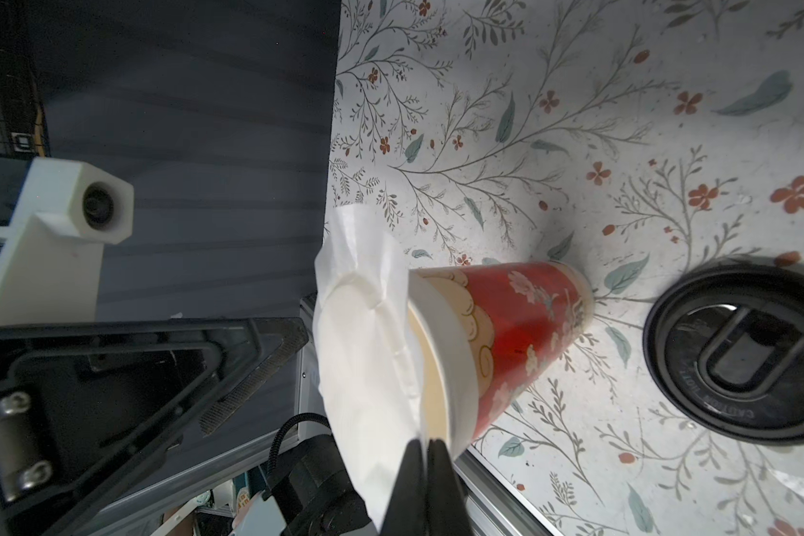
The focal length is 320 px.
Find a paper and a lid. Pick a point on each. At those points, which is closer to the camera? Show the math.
Paper: pixel (353, 378), depth ≈ 12.9 cm
Lid: pixel (760, 351), depth ≈ 16.1 cm
Depths: 12.9 < 16.1
Answer: paper
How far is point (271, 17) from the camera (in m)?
0.392
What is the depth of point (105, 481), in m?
0.100
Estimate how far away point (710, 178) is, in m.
0.179
